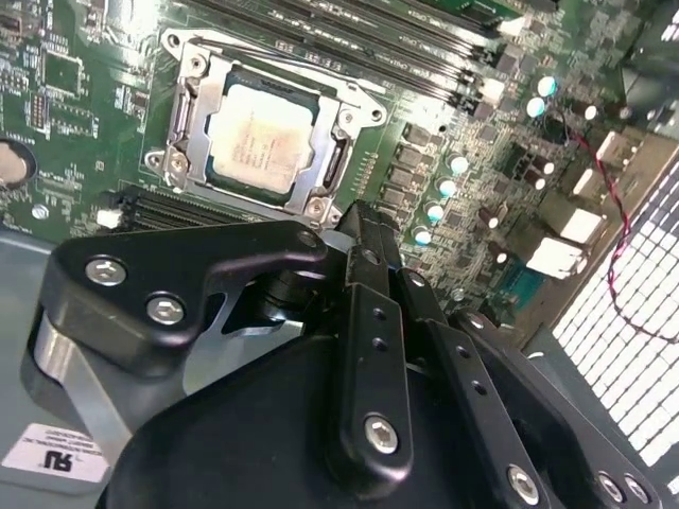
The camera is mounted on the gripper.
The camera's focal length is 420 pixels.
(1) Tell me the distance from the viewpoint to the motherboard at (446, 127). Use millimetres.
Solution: 199 mm
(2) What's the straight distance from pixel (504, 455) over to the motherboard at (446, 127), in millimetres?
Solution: 162 mm
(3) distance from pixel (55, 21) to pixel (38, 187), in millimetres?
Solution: 80 mm
